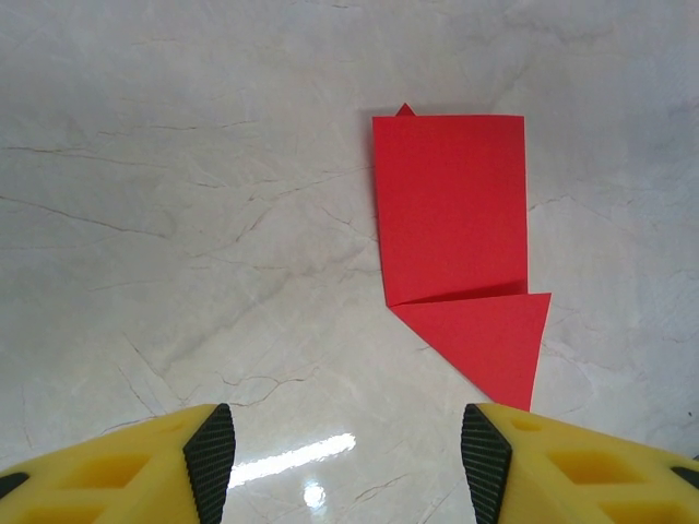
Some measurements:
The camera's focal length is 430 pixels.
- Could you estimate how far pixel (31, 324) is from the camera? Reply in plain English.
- Around 139 mm.
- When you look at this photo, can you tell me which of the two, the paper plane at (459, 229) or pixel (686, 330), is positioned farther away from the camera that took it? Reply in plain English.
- Looks like pixel (686, 330).
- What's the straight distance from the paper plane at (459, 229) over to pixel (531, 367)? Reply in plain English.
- Looks like 98 mm.
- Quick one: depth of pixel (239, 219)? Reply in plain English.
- Close to 178 mm.
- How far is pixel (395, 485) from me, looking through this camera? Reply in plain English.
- It's roughly 216 mm from the lens.
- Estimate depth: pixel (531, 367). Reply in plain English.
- Roughly 261 mm from the viewpoint.
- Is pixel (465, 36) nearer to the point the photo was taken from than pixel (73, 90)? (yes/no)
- No.
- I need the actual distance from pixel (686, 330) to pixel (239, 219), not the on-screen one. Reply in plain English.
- I get 455 mm.
